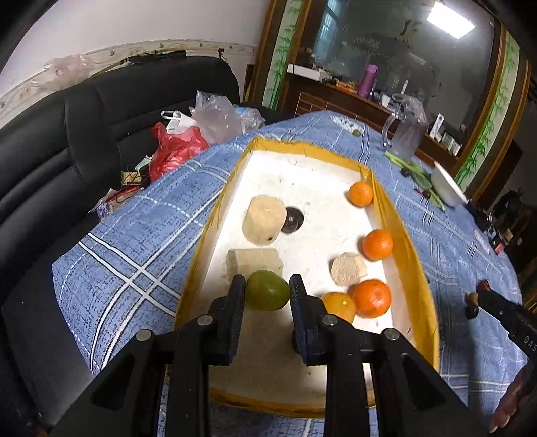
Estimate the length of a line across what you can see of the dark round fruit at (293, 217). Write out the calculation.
True span ≈ 2.6 cm
Edges: (290, 233), (296, 208)
Span in pixels = √((296 − 290)² + (233 − 208)²) = 26 px
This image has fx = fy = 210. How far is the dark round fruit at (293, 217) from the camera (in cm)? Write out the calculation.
Distance = focal length × true span / span in pixels = 210 × 2.6 / 26 = 21.0 cm
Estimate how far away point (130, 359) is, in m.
0.051
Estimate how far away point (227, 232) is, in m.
0.186
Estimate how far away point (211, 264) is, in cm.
15.9
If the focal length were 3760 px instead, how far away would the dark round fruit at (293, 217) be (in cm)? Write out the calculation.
Distance = focal length × true span / span in pixels = 3760 × 2.6 / 26 = 376.0 cm
